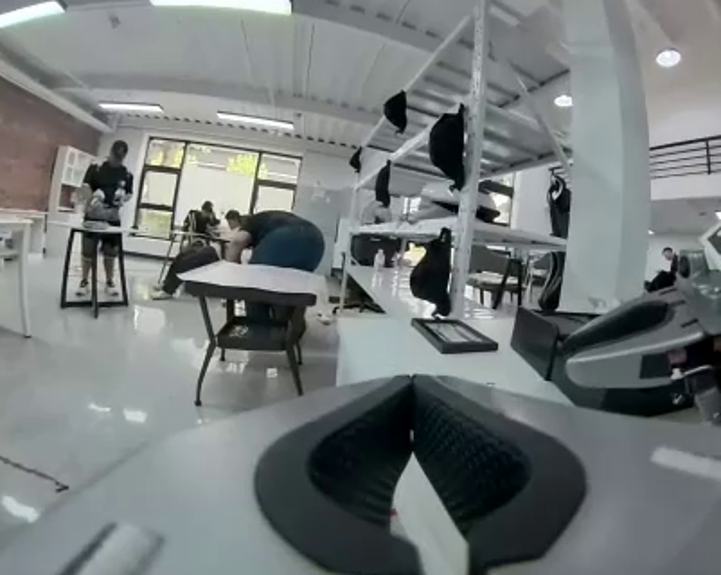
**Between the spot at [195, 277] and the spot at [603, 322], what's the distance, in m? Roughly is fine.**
1.5

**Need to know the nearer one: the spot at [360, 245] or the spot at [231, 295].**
spot at [231, 295]

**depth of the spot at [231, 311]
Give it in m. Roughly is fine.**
1.7

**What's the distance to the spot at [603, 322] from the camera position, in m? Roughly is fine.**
0.2

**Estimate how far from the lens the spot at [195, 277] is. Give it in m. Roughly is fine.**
1.3

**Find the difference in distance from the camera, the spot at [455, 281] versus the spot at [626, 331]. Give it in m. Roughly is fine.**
0.6

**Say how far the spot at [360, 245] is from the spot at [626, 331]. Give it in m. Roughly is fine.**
2.8

